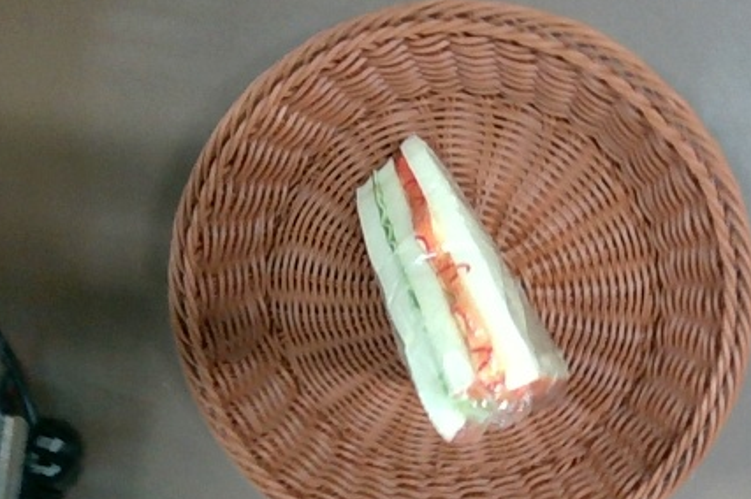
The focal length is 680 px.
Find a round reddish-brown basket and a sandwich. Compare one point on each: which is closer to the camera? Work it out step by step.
Round reddish-brown basket: at (644, 167), depth ~ 33.9 cm
Sandwich: at (454, 296), depth ~ 28.9 cm
Depths: 28.9 < 33.9
Closer to the camera: sandwich
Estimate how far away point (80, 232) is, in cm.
39.9
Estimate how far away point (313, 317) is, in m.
0.385
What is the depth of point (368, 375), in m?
0.392
